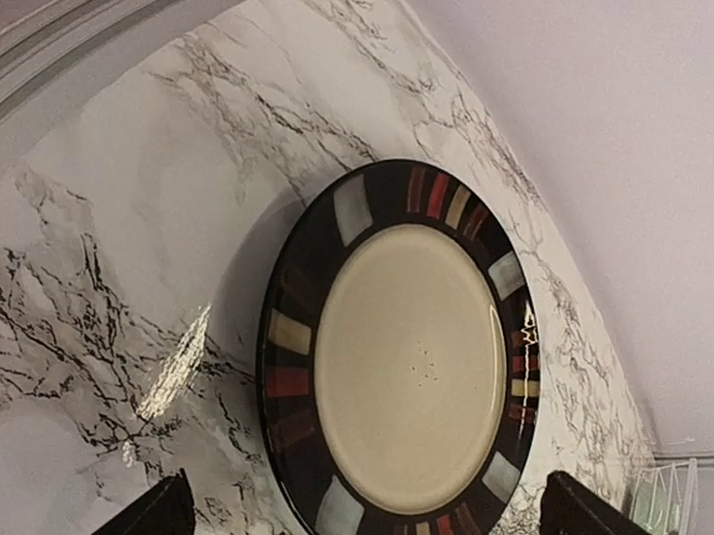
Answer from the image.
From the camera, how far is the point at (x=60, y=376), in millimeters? About 117 millimeters.
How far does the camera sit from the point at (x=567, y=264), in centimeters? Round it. That's 43 centimeters.
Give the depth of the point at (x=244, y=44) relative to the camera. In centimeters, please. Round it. Maybe 19 centimeters.
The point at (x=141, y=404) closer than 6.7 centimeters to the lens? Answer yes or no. no
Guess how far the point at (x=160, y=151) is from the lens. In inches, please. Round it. The point at (x=160, y=151) sits about 6 inches away.
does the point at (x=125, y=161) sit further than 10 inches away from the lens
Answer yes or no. no
